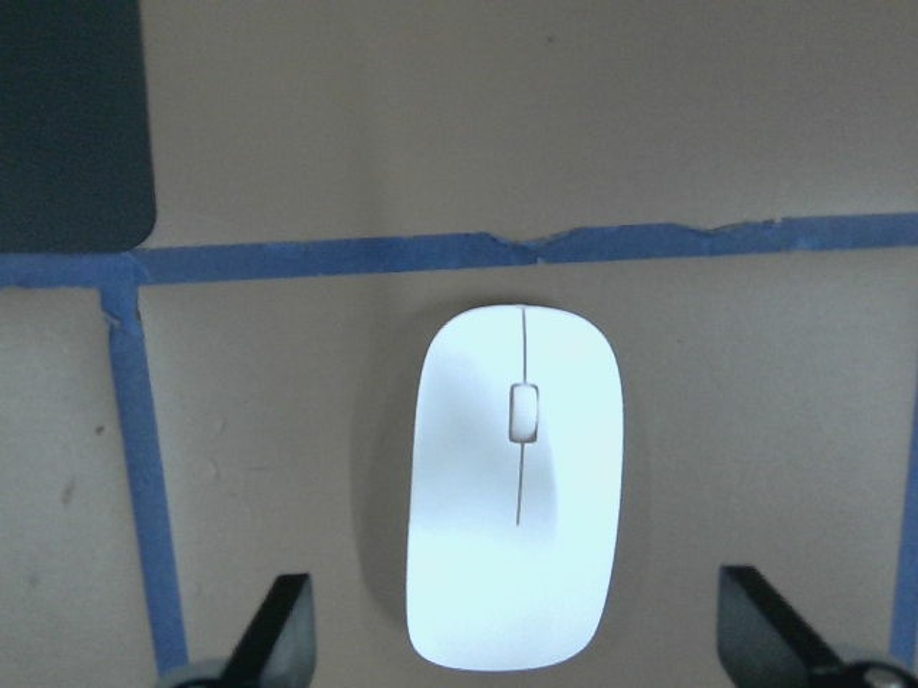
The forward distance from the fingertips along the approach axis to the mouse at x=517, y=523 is 38 millimeters.
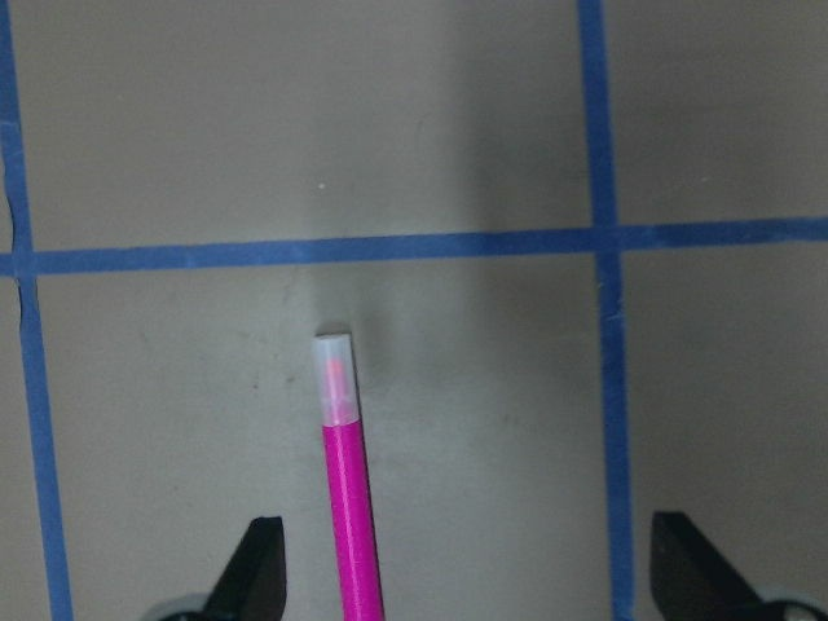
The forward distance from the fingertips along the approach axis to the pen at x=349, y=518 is 72 millimeters.
